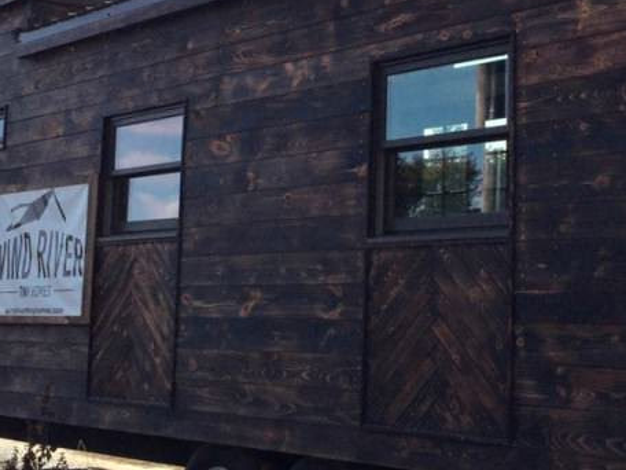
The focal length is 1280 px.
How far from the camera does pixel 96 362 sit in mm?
9304

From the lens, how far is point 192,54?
8.83m

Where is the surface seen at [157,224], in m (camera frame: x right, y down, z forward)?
(-1.09, -0.07, 9.03)

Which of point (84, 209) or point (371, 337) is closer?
point (371, 337)

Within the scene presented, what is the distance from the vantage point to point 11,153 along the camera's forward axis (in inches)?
413

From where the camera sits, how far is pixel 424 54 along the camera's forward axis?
7.16 m

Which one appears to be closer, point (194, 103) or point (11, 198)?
point (194, 103)

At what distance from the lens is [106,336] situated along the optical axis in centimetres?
925

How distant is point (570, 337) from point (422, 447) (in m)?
1.14

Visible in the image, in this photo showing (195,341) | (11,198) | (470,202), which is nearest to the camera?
(470,202)

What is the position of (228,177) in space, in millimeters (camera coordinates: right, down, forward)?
(-550, -373, 8364)

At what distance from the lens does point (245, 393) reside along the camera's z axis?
314 inches

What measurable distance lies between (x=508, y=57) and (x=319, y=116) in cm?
147

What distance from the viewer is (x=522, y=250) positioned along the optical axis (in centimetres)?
642

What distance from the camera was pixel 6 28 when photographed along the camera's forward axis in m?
10.8

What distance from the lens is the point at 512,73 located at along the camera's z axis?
6.62 m

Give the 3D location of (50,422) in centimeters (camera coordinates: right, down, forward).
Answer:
(-195, 139, 967)

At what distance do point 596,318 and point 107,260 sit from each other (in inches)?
173

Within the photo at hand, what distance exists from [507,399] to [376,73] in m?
2.14

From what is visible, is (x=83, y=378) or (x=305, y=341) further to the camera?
(x=83, y=378)

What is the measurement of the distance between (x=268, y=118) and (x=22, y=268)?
116 inches

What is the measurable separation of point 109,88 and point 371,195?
298cm

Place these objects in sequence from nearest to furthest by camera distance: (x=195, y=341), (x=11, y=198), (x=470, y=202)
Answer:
(x=470, y=202)
(x=195, y=341)
(x=11, y=198)
